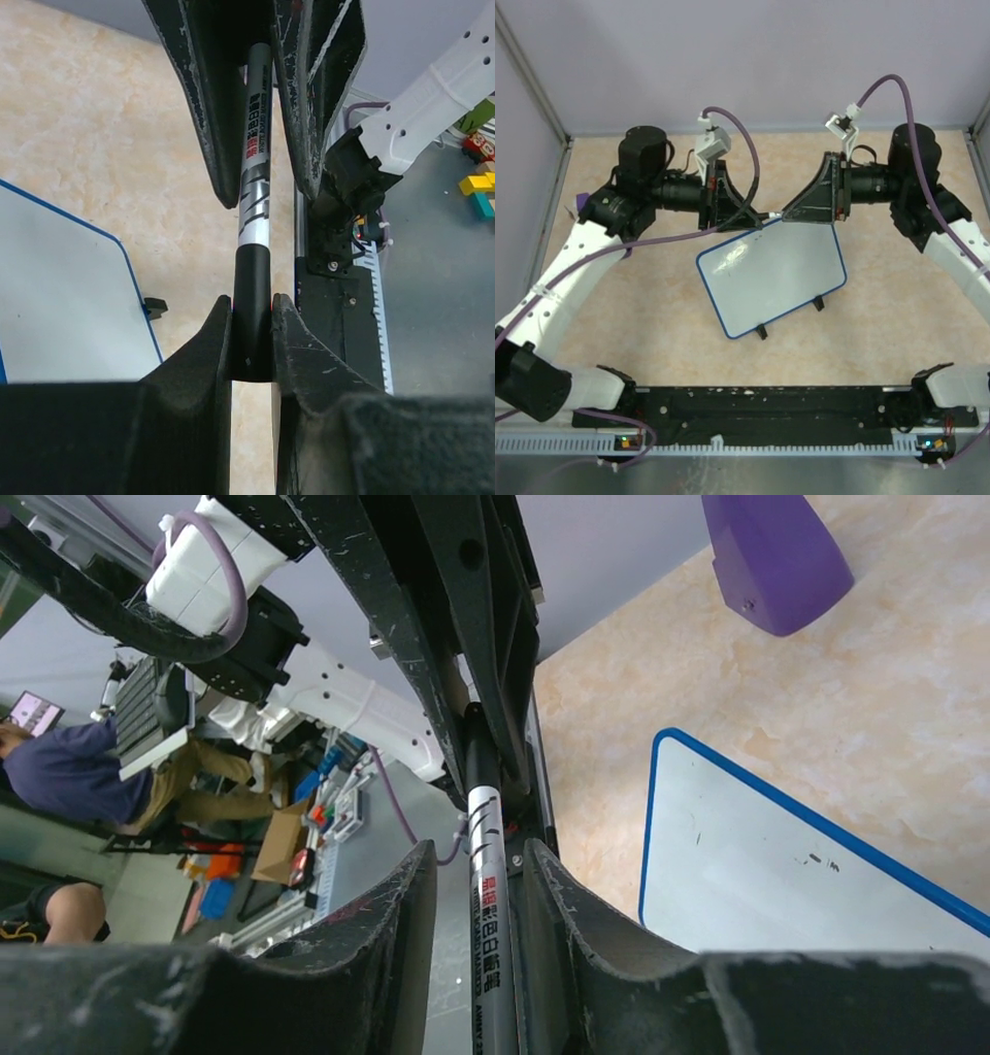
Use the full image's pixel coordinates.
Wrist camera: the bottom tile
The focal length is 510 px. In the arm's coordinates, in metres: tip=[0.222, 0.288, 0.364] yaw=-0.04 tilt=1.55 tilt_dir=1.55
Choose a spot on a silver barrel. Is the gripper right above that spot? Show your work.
Silver barrel: at (492, 881)
Spot straight below the gripper: (481, 848)
Gap right in the picture ~ 0.008 m
Gap up in the picture ~ -0.015 m
Picture right, in the arm's axes = (cos(yaw), sin(yaw)) = (cos(-0.04), sin(-0.04)) = (0.999, -0.040)
Picture up, in the arm's axes = (-sin(yaw), cos(yaw)) = (0.040, 0.999)
Move = gap right * picture right + gap up * picture up = 0.008 * (0.999, -0.040) + (-0.015) * (0.040, 0.999) = (0.007, -0.015) m
Target = tip + move = (0.222, 0.288) + (0.007, -0.015) = (0.229, 0.273) m
Length of the move = sqrt(0.007**2 + (-0.015)**2) = 0.017 m
Lined up (within 0.02 m)? 0.017 < 0.02, so yes
